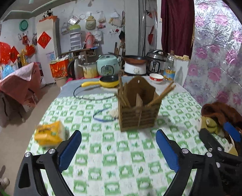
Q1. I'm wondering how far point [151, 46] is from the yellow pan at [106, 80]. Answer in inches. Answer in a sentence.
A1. Point [151, 46] lies at a distance from the yellow pan at [106, 80] of about 81.3 inches.

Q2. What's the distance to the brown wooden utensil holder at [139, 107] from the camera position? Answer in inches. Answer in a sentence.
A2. The photo places the brown wooden utensil holder at [139, 107] at a depth of 12.3 inches.

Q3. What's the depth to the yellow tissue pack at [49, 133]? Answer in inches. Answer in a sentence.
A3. The camera is separated from the yellow tissue pack at [49, 133] by 10.2 inches.

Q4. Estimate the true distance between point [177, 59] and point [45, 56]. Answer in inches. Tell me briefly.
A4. The 3D distance between point [177, 59] and point [45, 56] comes to 101.2 inches.

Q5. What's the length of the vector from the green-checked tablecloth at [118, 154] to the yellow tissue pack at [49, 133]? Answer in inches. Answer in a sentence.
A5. The straight-line distance between the green-checked tablecloth at [118, 154] and the yellow tissue pack at [49, 133] is 10.0 inches.

